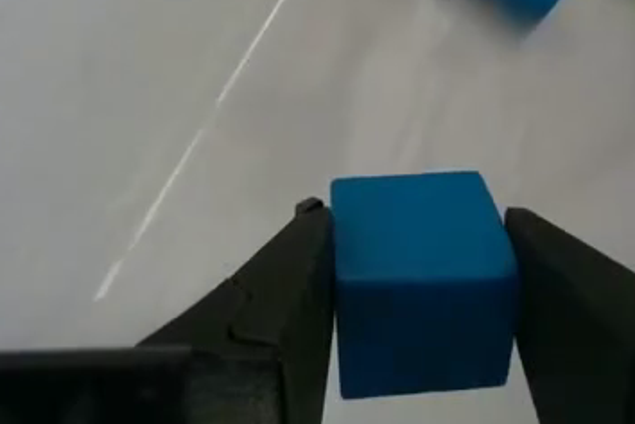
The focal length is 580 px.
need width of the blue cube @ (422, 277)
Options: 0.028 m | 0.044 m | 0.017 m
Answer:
0.028 m
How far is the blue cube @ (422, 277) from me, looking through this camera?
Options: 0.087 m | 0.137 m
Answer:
0.087 m
